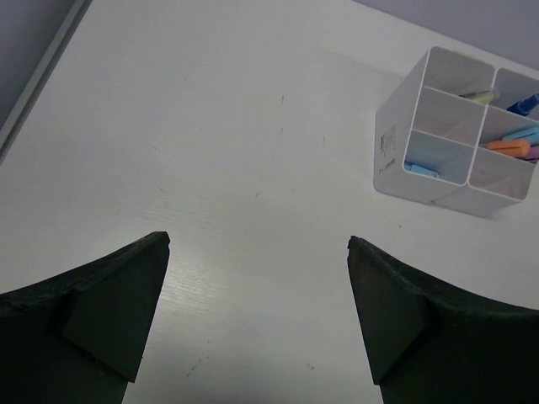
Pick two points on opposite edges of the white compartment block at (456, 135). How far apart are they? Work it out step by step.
Actual size: about 19.7 cm
Endpoints: (440, 206), (475, 59)
Apparent size = sqrt((475 - 440)^2 + (206 - 59)^2) = 151 px
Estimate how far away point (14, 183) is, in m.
0.36
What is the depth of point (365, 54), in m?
0.56
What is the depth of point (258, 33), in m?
0.52
